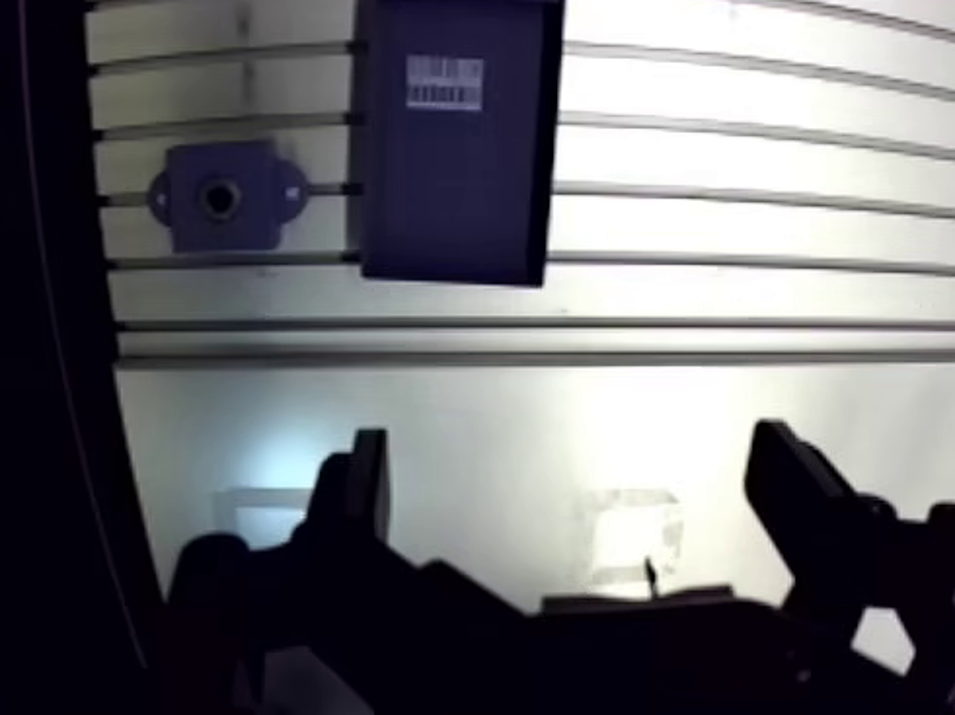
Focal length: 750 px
A grasp on the barcode label requires a jaw opening of about 5.0 centimeters.
